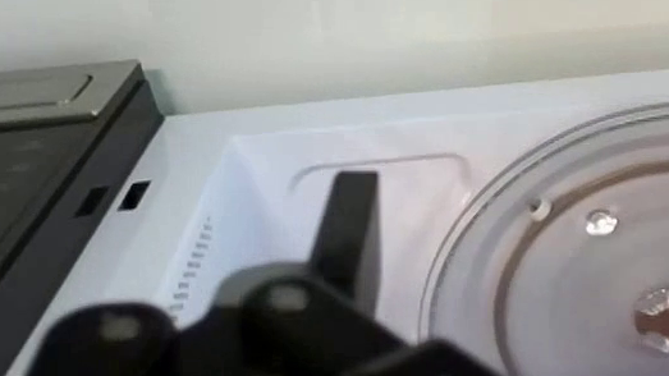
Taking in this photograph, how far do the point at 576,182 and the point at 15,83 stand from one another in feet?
0.921

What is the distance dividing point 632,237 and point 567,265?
3.7 centimetres

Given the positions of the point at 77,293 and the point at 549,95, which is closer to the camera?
the point at 77,293

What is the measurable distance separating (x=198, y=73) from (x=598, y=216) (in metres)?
0.223

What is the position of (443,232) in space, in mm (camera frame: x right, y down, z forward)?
(56, 22, 481)

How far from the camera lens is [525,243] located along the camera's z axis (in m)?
0.481

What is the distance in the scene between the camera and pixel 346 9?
1.576 ft

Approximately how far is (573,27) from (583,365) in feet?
0.611

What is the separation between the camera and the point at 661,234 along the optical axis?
0.476m

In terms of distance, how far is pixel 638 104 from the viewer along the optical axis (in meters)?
0.442

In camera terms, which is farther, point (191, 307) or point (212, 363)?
point (191, 307)

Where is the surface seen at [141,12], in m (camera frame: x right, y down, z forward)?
(-0.098, -0.091, 0.493)

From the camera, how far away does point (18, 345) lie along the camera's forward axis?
343mm

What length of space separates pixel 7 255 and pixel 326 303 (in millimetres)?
252

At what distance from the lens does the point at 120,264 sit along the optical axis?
386 mm

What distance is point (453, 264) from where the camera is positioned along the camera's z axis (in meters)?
0.485

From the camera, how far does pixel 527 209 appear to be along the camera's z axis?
1.546 feet

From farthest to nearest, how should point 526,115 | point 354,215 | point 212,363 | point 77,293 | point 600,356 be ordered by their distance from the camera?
1. point 600,356
2. point 526,115
3. point 77,293
4. point 354,215
5. point 212,363

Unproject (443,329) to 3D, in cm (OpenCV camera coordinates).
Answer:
(5.8, 7.4, 50.1)

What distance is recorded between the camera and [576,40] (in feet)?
1.556

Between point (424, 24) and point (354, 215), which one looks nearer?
point (354, 215)

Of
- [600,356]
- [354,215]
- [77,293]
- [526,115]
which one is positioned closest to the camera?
[354,215]

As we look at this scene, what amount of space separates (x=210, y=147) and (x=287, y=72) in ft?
0.214
